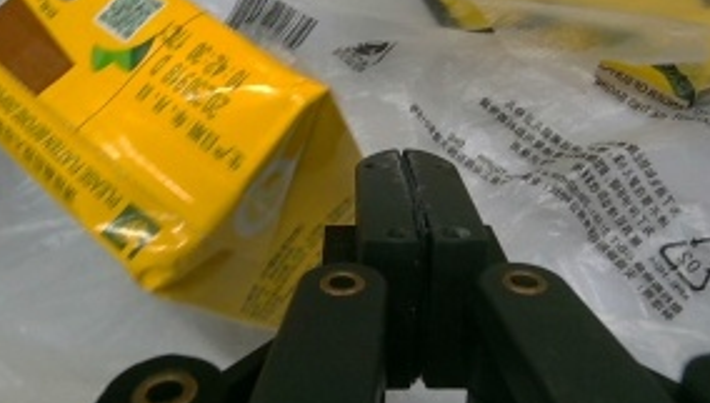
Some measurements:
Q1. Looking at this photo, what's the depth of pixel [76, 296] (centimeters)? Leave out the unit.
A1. 19.8

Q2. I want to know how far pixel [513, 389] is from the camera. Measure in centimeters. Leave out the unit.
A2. 6.2

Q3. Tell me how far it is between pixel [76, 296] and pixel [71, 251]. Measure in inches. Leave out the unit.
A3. 0.7

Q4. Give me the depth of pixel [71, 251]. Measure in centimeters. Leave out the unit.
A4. 20.5

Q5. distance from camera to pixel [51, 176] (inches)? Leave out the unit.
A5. 3.3

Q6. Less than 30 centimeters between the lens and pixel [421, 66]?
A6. yes

